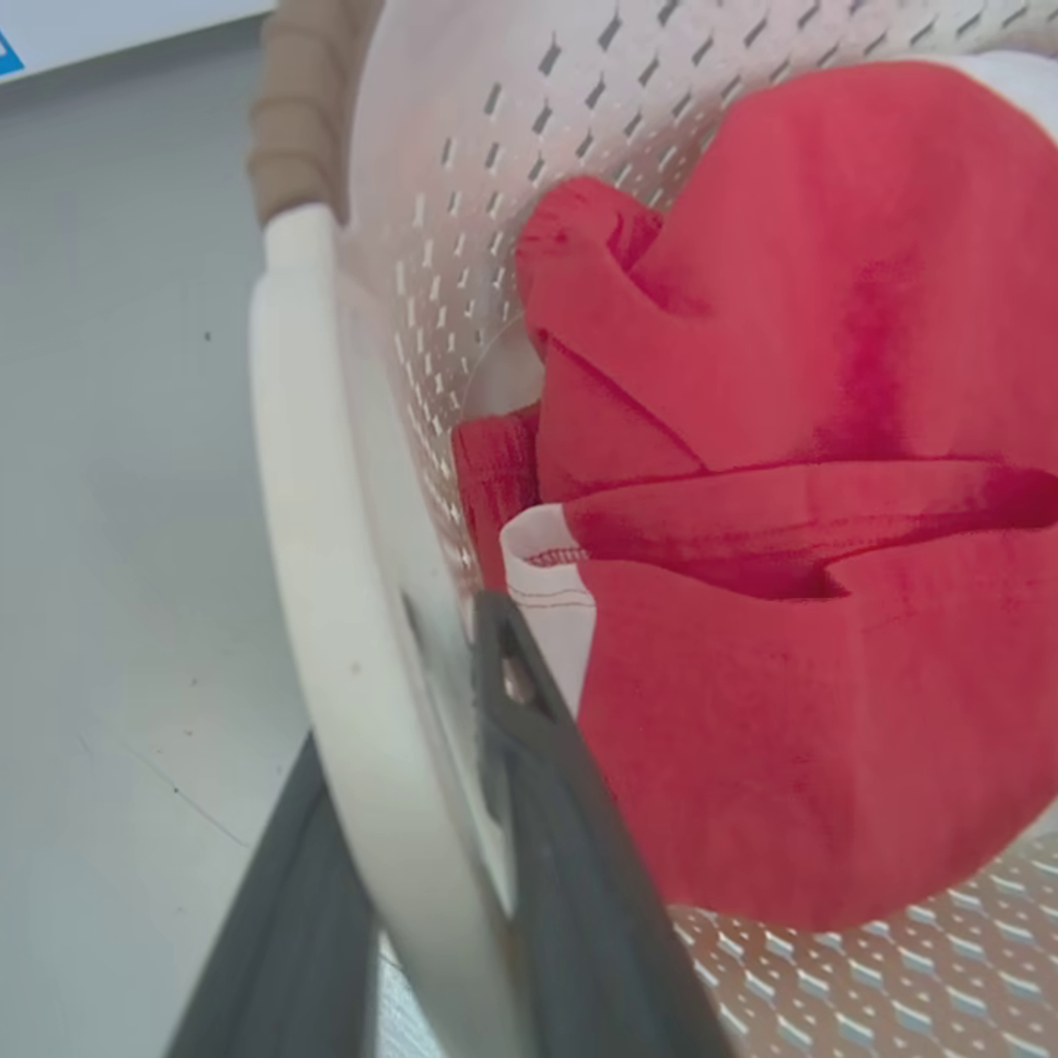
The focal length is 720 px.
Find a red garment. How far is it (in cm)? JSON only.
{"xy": [851, 739], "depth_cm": 13.8}
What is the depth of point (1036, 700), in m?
0.158
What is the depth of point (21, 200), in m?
0.239
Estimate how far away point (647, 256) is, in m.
0.165
